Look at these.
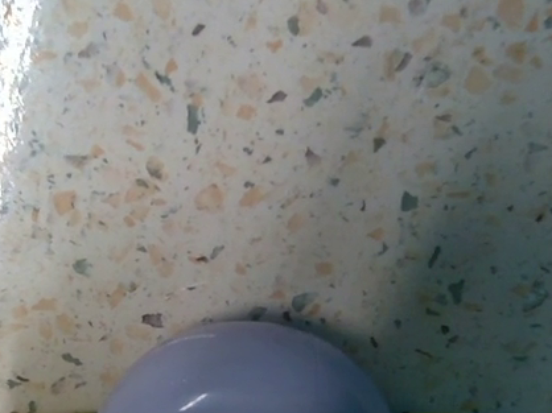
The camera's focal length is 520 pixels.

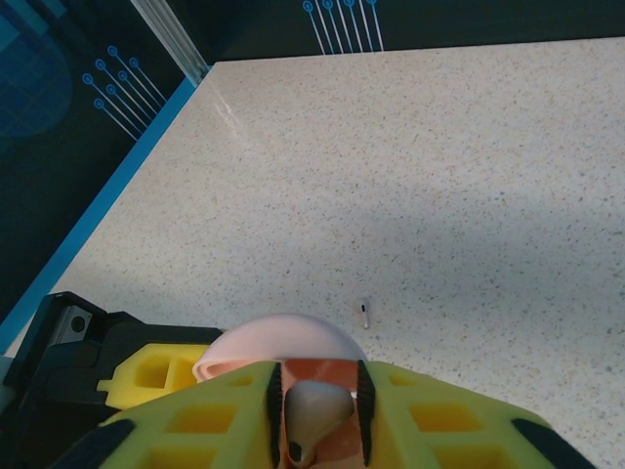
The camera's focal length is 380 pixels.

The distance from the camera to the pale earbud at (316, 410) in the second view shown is 0.086 metres.
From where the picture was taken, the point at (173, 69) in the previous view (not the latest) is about 0.074 metres away.
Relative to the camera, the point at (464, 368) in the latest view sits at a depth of 0.339 metres.
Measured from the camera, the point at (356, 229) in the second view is 0.459 metres away.
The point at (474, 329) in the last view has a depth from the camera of 0.353 metres.
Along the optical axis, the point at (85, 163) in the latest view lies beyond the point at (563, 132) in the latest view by 0.268 metres.
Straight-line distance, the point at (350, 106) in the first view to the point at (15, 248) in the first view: 0.056 metres.
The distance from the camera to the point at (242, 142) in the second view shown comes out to 0.627 metres.
